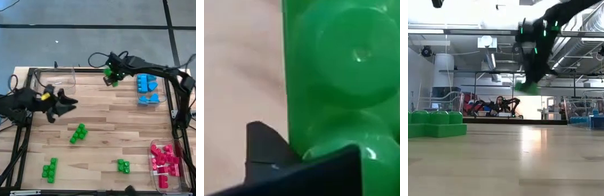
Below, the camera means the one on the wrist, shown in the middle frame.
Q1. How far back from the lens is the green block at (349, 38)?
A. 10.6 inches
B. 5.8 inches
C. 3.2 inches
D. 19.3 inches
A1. C.

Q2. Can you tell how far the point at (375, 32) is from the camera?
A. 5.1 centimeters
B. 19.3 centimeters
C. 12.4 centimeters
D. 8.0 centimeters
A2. D.

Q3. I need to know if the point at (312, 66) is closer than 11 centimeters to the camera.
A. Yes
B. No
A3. A.

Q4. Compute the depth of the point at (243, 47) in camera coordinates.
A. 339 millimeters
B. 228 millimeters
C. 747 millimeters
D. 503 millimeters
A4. B.

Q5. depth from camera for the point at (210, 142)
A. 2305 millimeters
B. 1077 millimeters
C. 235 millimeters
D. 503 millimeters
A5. C.

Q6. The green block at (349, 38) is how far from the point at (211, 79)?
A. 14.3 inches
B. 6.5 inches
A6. B.

